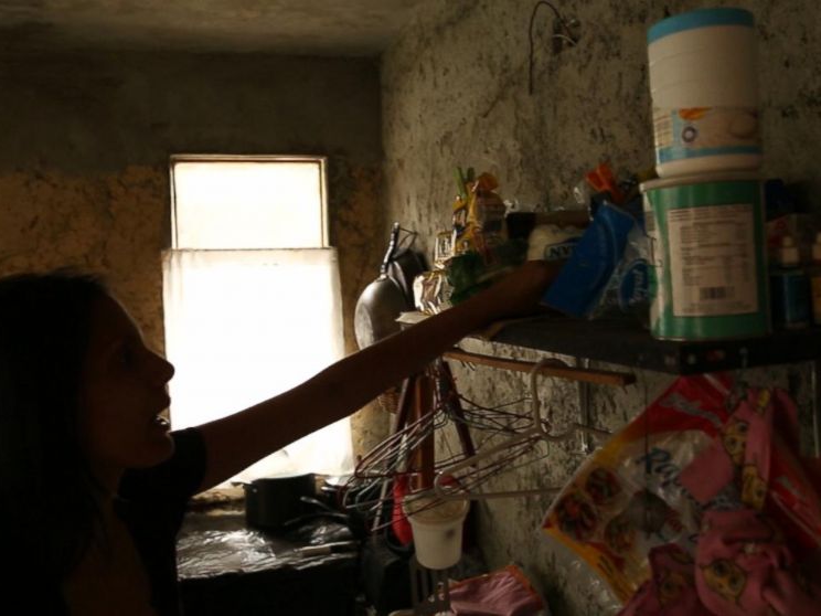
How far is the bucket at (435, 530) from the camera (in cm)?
140.3
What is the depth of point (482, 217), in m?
1.17
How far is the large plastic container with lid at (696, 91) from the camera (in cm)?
59.4
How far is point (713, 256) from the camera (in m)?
0.58
